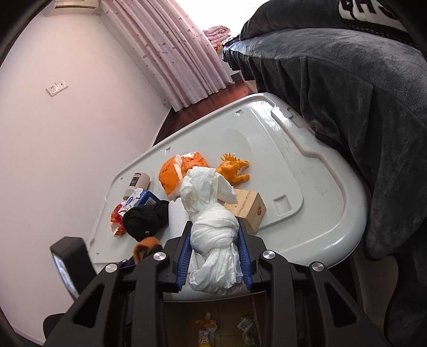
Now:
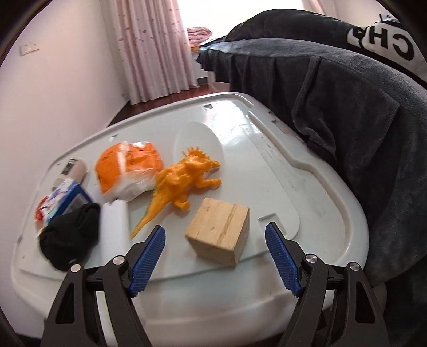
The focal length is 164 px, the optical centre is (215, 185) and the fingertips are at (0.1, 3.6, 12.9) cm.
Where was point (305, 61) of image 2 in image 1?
[298, 62]
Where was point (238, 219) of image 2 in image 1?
[250, 199]
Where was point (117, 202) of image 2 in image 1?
[179, 199]
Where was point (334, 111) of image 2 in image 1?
[330, 102]
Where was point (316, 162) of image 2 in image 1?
[323, 149]
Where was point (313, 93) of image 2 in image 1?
[310, 90]
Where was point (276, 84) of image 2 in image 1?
[287, 82]
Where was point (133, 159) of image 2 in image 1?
[186, 168]
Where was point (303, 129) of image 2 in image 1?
[311, 122]
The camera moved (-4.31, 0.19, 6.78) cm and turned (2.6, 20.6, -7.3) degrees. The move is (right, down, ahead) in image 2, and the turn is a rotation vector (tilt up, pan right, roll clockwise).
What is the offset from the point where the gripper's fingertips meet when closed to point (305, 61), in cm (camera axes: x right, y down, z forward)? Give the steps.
In image 1: (298, 62)
Lens distortion: large, but it has little effect on this depth
With the camera's turn undone = (298, 62) rotated by (-2.6, -20.6, 7.3) degrees = (244, 93)
Disparity in x = 244 - 305 = -61 px
Pixels from centre = 244 - 215 = 29 px
Depth = (focal length * move right - pixels from centre * move ahead) / disparity = (164 * (-4.31) - 29 * 6.78) / (-61) = (-706.84 - 196.62) / (-61) = -903.46 / (-61) = 14.8 cm
Right of the camera: about 12.0 cm
Down from the camera: about -16.6 cm
From the fingertips = (right, down, depth) - fingertips = (12.0, -16.6, 14.8) - (0.1, 3.6, 12.9) = (11.9, -20.2, 1.9) cm
If I closed now, would that point be between the fingertips? no
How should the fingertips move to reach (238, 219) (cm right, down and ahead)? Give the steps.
In image 1: (250, 199)
Lens distortion: small
With the camera's turn undone = (250, 199) rotated by (-2.6, -20.6, 7.3) degrees = (188, 207)
Disparity in x = 188 - 238 = -50 px
Pixels from centre = 188 - 215 = -27 px
Depth = (focal length * move right - pixels from centre * move ahead) / disparity = (164 * (-4.31) - (-27) * 6.78) / (-50) = (-706.84 - (-183.06)) / (-50) = -523.78 / (-50) = 10.5 cm
Right of the camera = (x - centre x) * depth / focal length = (238 - 215) * 10.5 / 164 = 1.5 cm
Down from the camera = (y - centre y) * depth / focal length = (219 - 185) * 10.5 / 164 = 2.2 cm
From the fingertips = (right, down, depth) - fingertips = (1.5, 2.2, 10.5) - (0.1, 3.6, 12.9) = (1.4, -1.4, -2.4) cm
If I closed now, would that point be between the fingertips? no
